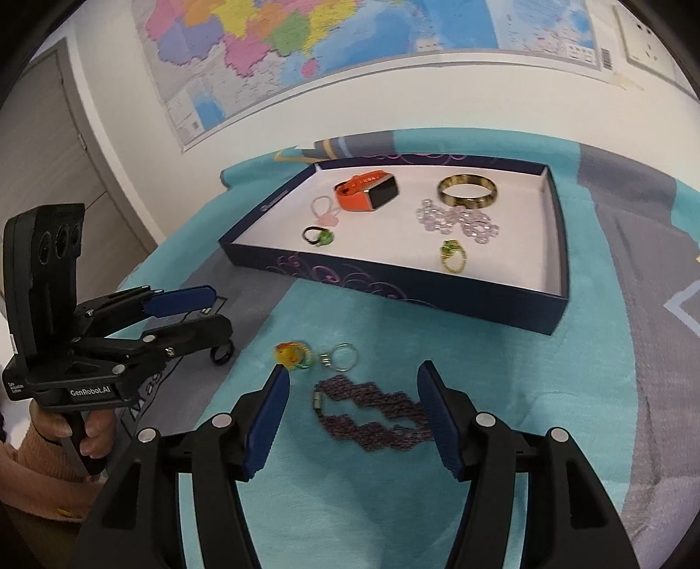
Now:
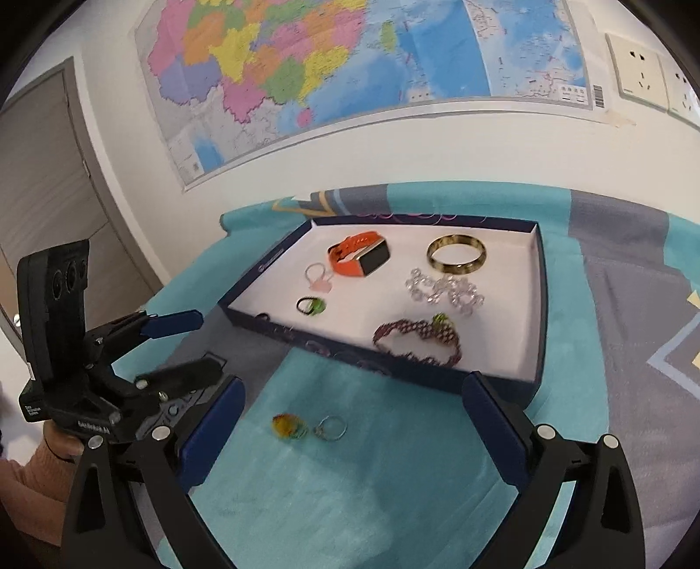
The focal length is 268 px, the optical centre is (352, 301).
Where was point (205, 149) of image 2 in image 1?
[205, 107]
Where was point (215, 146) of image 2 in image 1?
[216, 103]
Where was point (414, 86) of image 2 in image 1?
[423, 36]
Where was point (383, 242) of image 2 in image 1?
[392, 177]
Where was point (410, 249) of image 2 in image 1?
[419, 186]
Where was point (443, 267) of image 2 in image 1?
[454, 201]
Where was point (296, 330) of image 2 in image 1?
[303, 253]
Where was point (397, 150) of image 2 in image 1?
[404, 97]
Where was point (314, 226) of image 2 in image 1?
[319, 169]
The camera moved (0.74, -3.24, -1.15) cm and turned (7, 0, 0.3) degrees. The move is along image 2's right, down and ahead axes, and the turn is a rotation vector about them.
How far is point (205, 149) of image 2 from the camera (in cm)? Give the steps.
Match in image 1: (205, 107)
Lens distortion: too large to triangulate
Depth ≈ 48.3 cm
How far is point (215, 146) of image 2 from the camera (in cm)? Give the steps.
Match in image 1: (216, 103)
Lens distortion: too large to triangulate
Depth ≈ 46.4 cm
